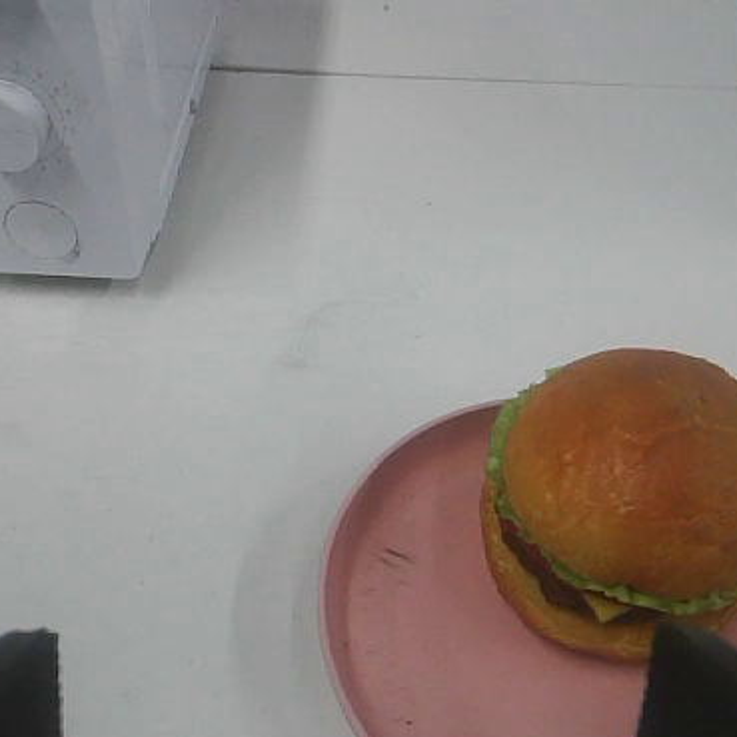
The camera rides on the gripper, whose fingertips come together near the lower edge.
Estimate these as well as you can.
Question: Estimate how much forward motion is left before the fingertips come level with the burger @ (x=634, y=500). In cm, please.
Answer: 18.3 centimeters.

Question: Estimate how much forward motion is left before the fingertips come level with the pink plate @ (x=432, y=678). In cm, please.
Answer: 22.0 centimeters.

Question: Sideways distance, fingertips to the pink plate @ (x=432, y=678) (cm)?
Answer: Right: 3.5 centimeters.

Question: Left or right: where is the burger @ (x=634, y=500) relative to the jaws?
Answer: Right.

